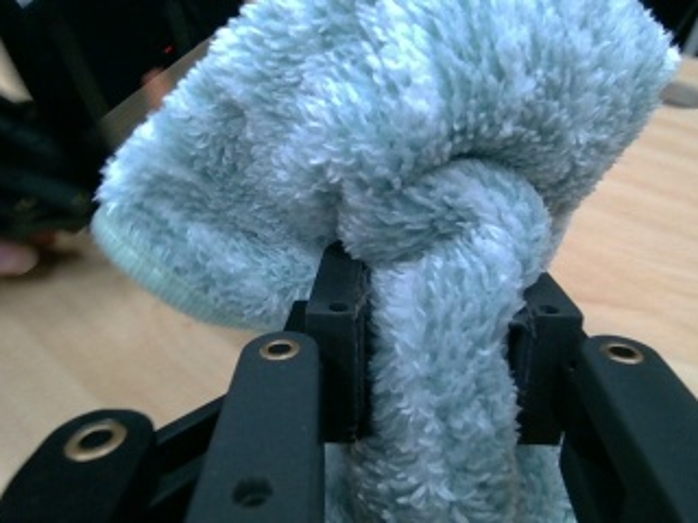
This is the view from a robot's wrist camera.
pixel (x=64, y=284) z distance from camera: 24.2 cm
the pale blue fluffy cloth @ (x=402, y=197) camera depth: 8.3 cm
pixel (x=542, y=351) range from camera: 7.7 cm
